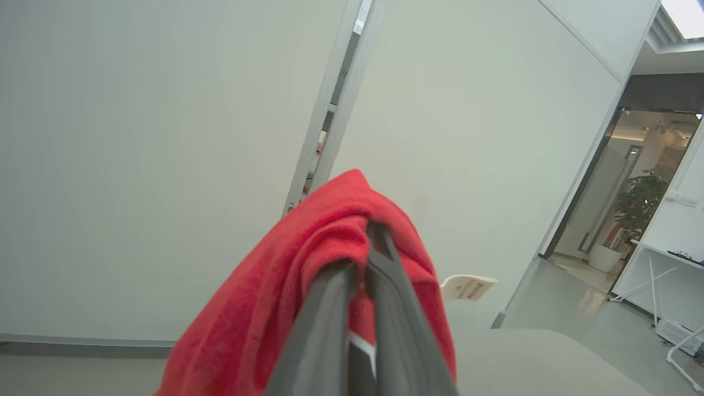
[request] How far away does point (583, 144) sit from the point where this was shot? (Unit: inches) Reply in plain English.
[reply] The range from the camera to point (583, 144) is 39.0 inches.
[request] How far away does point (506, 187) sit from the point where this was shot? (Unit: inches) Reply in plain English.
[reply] The range from the camera to point (506, 187) is 36.4 inches.
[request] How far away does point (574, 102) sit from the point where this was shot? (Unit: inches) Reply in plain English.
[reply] The range from the camera to point (574, 102) is 35.5 inches.
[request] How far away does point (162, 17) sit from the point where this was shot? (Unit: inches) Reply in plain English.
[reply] The range from the camera to point (162, 17) is 18.4 inches.
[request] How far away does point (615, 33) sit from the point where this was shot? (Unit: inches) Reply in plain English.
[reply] The range from the camera to point (615, 33) is 33.9 inches.
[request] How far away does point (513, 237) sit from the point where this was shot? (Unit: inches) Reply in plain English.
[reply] The range from the camera to point (513, 237) is 40.5 inches.
